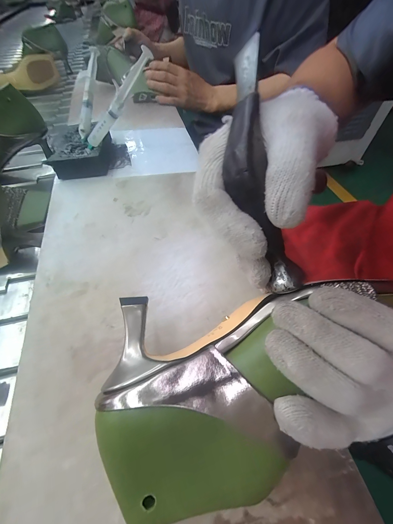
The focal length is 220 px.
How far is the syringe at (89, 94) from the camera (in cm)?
36.1
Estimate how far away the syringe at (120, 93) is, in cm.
30.7
